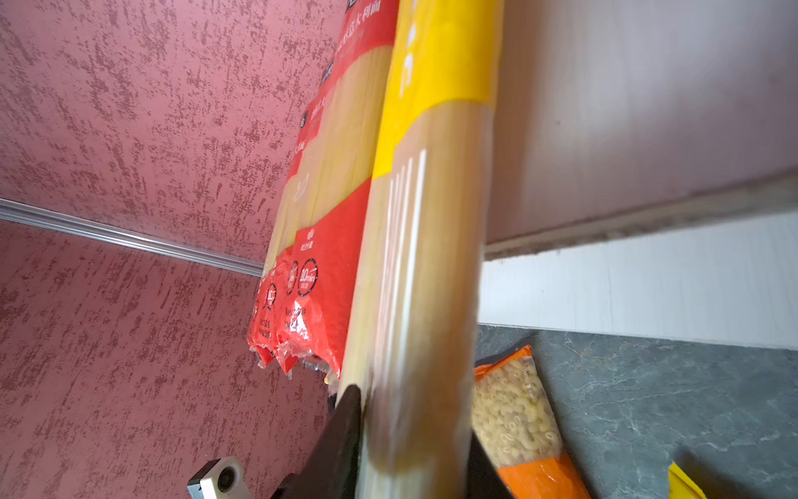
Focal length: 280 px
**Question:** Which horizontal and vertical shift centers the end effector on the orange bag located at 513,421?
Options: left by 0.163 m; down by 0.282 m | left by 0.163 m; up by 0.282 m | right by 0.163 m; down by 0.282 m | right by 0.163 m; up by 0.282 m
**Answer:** right by 0.163 m; down by 0.282 m

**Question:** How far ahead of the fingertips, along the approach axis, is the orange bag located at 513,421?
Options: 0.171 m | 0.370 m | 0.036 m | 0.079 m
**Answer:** 0.171 m

